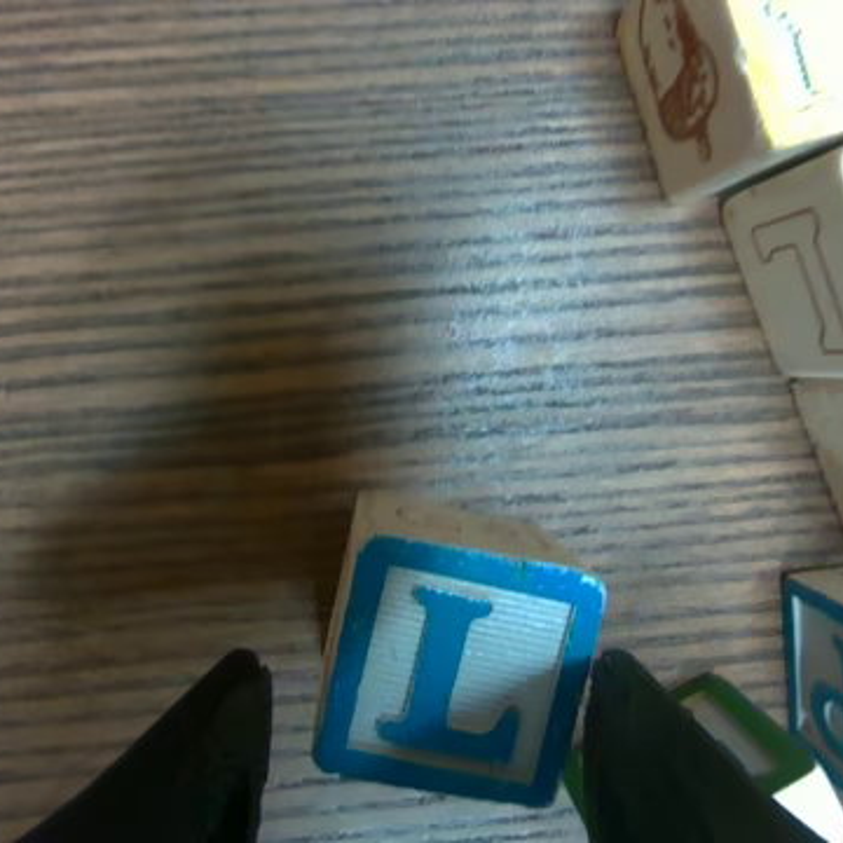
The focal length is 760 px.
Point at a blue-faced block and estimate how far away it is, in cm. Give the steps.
Position in the image: (469, 619)
Endpoints: (333, 628), (583, 680)
Size in pixels = sqrt((583 - 333)^2 + (680 - 628)^2) = 255 px
Real size ≈ 2.9 cm
Distance from the camera = focal length * real size / size in pixels = 760 * 2.9 / 255 = 8.6 cm
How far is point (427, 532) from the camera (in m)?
0.091
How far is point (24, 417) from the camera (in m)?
0.112
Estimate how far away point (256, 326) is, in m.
0.114
